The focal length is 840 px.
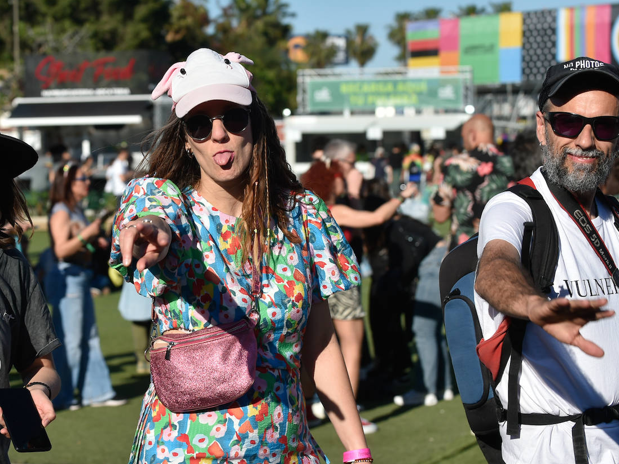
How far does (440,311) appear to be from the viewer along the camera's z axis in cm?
715

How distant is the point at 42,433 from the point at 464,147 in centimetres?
544

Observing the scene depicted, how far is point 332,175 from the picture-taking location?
22.3ft

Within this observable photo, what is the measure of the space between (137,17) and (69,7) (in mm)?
4466

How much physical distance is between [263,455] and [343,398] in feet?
1.23

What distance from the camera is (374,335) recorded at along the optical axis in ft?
25.5

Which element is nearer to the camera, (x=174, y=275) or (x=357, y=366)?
(x=174, y=275)

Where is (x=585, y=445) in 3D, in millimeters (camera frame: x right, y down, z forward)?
(785, 609, 2427)

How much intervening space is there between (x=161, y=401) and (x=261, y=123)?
3.05ft

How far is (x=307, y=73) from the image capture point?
3855 centimetres

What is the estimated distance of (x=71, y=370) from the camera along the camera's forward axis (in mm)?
7092

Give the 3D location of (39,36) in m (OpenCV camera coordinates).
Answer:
(-15.53, -11.25, 48.02)

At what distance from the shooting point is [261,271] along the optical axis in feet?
8.34

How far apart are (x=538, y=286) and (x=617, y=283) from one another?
0.29 m

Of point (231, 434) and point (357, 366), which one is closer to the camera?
point (231, 434)

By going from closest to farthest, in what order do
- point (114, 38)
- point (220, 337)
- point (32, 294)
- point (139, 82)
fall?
point (220, 337), point (32, 294), point (139, 82), point (114, 38)

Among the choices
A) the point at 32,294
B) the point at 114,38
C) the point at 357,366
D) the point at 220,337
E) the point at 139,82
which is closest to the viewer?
the point at 220,337

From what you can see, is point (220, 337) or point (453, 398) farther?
point (453, 398)

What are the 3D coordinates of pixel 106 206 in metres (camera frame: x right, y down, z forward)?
(-5.39, -0.69, 22.23)

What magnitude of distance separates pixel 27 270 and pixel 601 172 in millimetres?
1959

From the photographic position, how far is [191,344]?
7.67 ft

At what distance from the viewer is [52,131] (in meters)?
37.4

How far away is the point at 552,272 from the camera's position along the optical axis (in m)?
2.44
